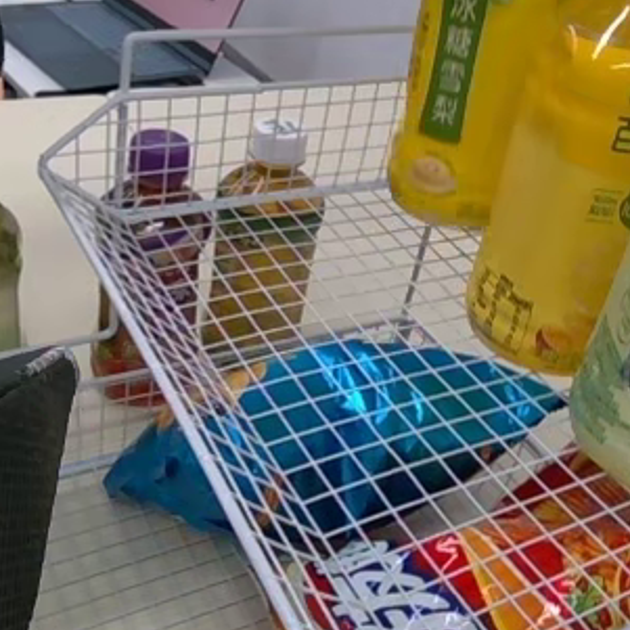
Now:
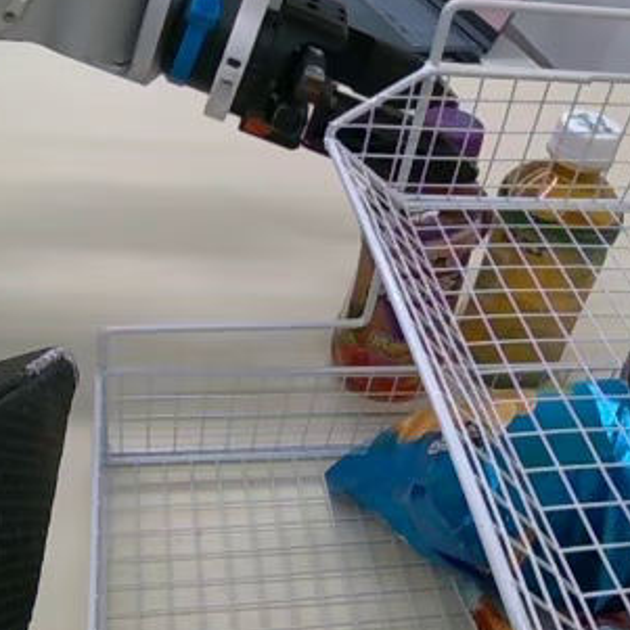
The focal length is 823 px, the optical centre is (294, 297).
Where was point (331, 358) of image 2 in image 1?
[91, 373]
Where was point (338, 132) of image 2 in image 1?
[48, 163]
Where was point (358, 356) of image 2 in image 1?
[115, 367]
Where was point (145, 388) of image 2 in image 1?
out of view
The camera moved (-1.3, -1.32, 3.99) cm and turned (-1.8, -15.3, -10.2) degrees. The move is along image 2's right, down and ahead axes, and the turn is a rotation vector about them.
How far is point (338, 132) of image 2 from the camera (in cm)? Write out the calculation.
In image 1: (48, 163)
Lens distortion: small
With the camera's turn undone = (48, 163) rotated by (1.8, 15.3, 10.2) degrees = (301, 121)
Parallax in x = 301 − 338 = -37 px
Pixels from centre = 301 − 294 = 7 px
Depth = (focal length × move right − pixels from centre × move ahead) ÷ parallax = (823 × (-1.3) − 7 × 3.99) ÷ (-37) = (-1069.9 − 27.93) ÷ (-37) = -1097.83 ÷ (-37) = 29.7 cm
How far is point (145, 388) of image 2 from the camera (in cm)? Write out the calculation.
In image 1: out of view, so can't triangulate
Depth ≈ 43.5 cm
